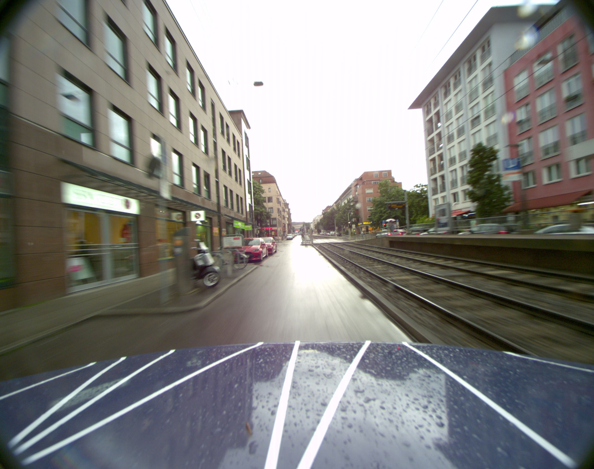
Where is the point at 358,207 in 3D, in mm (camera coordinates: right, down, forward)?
(20650, -9897, 71397)

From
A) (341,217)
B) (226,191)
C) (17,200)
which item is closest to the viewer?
(17,200)

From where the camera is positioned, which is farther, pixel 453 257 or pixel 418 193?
pixel 418 193

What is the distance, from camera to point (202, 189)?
1427 cm

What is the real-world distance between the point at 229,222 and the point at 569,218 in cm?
2000

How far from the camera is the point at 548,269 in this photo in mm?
7098

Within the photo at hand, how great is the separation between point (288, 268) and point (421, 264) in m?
6.20

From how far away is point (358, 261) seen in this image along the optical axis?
1212 centimetres

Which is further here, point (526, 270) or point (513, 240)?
point (513, 240)

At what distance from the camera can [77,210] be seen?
619cm

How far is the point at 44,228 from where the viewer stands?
533 centimetres

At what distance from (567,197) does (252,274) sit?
890 inches

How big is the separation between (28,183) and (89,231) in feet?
30.9

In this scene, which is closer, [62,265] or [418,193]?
[62,265]

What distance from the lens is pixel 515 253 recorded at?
822cm

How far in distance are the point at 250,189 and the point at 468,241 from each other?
25.3 metres

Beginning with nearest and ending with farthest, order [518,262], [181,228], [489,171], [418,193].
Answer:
[518,262]
[181,228]
[489,171]
[418,193]

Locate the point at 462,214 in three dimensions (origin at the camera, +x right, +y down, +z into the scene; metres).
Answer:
(22.50, -3.01, 28.54)

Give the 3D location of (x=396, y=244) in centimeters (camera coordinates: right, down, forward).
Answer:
(890, 65, 1894)

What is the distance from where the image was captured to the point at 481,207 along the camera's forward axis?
1873 centimetres

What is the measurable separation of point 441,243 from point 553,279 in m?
6.99

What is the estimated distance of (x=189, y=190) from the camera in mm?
12546

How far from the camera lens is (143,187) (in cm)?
883
